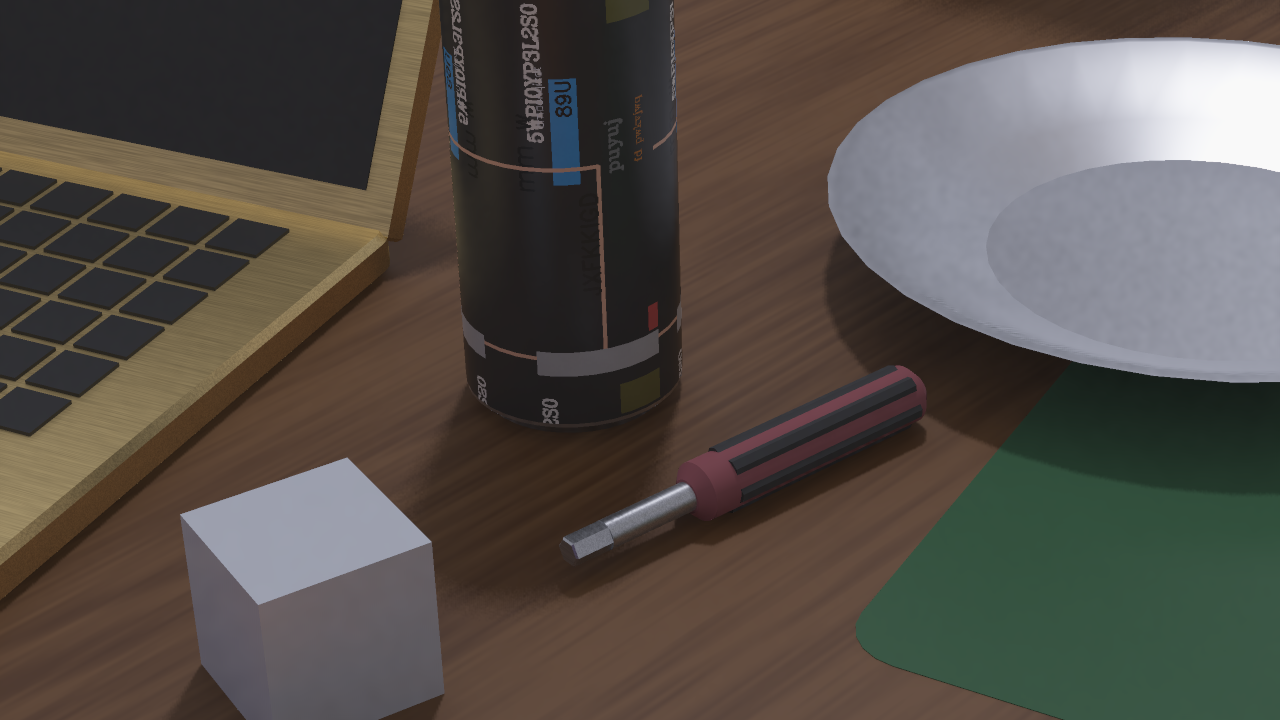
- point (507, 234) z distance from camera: 59.0 centimeters.
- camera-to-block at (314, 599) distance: 50.3 centimeters.
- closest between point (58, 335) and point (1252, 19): Point (58, 335).
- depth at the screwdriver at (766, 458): 58.2 centimeters.
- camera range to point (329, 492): 53.0 centimeters.
